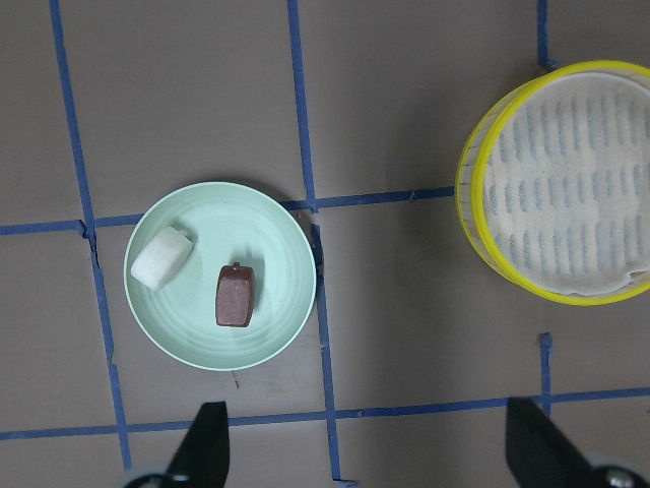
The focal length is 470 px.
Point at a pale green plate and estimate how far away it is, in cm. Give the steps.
Position in the image: (234, 223)
Edge pixels: (124, 276), (315, 276)
Size in the image = 315 - 124 = 191 px
Real size ≈ 19.8 cm
Distance from the camera = focal length · real size / size in the image = 470 · 19.8 / 191 = 48.7 cm
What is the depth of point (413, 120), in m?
0.482
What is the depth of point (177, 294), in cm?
51.0
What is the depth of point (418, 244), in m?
0.500
